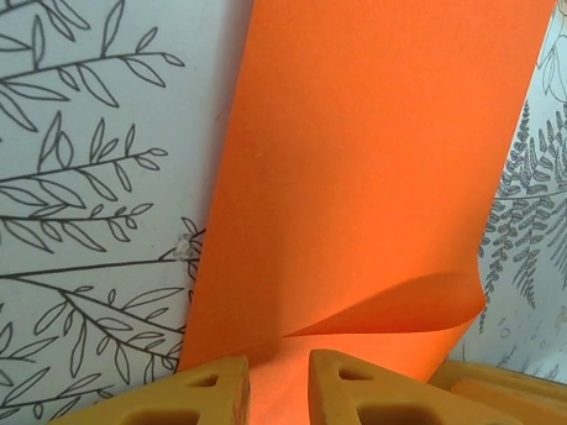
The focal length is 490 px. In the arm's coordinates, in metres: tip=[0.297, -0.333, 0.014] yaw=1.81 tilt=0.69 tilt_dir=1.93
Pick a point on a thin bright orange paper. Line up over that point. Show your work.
Thin bright orange paper: at (403, 9)
Where the gripper would land: (263, 364)
Error right in the image ≈ 0.034 m
Error up in the image ≈ 0.066 m
Image right, in the arm's axes = (cos(yaw), sin(yaw)) = (cos(1.81), sin(1.81)) = (-0.237, 0.972)
Image up, in the arm's axes = (-sin(yaw), cos(yaw)) = (-0.972, -0.237)
Move = error right * image right + error up * image up = 0.034 * (-0.237, 0.972) + 0.066 * (-0.972, -0.237) = (-0.072, 0.017) m
New position = tip + move = (0.297, -0.333) + (-0.072, 0.017) = (0.225, -0.316) m
Length of the move = sqrt((-0.072)^2 + 0.017^2) = 0.074 m
Already lined up (within 0.02 m)? 0.074 >= 0.02, so no
